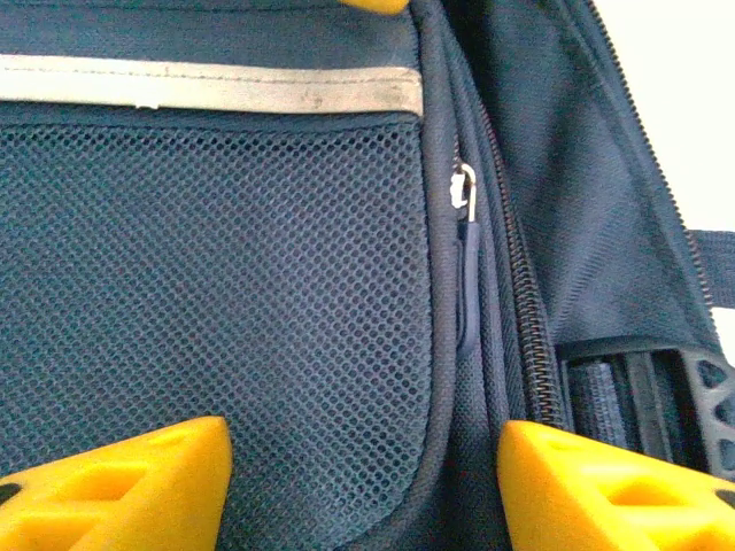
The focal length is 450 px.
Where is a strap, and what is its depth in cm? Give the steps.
Pixel: (716, 243)
Opposite edges: (713, 231), (713, 297)
Size in pixels = 297 − 231 = 66 px
Real size ≈ 2.1 cm
Distance = focal length × real size / size in pixels = 450 × 2.1 / 66 = 14.3 cm
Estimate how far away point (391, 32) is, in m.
0.10
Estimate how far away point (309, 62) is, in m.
0.10
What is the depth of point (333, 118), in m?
0.11
